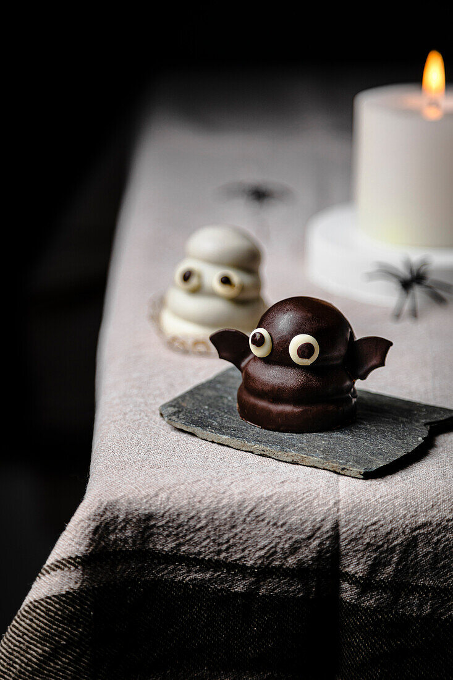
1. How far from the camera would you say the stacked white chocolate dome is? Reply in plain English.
The stacked white chocolate dome is at a depth of 53.1 centimeters.
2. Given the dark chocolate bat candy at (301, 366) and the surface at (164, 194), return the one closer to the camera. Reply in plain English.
When the dark chocolate bat candy at (301, 366) and the surface at (164, 194) are compared by distance to the camera, the closer is the dark chocolate bat candy at (301, 366).
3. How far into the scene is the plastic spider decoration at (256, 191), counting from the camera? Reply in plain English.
The camera is separated from the plastic spider decoration at (256, 191) by 75.6 centimeters.
